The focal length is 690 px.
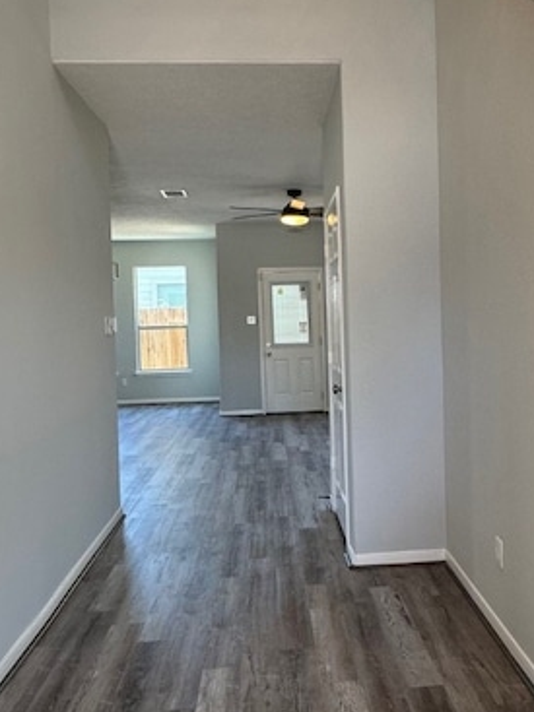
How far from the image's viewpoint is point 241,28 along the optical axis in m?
3.34

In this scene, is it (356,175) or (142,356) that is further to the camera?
(142,356)

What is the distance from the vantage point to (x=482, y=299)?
2733 mm

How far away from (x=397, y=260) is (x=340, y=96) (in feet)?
2.91

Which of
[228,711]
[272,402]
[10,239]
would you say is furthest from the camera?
[272,402]

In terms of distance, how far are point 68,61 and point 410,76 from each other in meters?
1.67

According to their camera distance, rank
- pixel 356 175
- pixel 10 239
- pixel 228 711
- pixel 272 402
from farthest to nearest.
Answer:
pixel 272 402, pixel 356 175, pixel 10 239, pixel 228 711

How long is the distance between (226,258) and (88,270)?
5.52 metres

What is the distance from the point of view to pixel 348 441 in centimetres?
360

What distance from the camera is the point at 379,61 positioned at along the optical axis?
3355 millimetres

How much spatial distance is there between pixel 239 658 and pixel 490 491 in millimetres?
1193

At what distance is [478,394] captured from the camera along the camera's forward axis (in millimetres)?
2844

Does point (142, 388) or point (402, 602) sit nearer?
point (402, 602)

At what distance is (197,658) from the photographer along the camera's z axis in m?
2.79

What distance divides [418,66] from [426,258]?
96 cm

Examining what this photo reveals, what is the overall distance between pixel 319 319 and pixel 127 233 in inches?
126

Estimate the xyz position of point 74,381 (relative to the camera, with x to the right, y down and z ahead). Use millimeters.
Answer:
(-992, 121, 3756)

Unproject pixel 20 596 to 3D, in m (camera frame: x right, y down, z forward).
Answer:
(-0.97, 0.96, 2.90)

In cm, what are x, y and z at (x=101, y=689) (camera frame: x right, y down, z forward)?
(-58, 121, 261)

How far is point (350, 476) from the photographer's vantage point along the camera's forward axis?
3.63 m

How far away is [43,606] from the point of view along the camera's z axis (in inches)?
125

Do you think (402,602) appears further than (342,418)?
No

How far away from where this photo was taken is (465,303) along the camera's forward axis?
9.80 feet
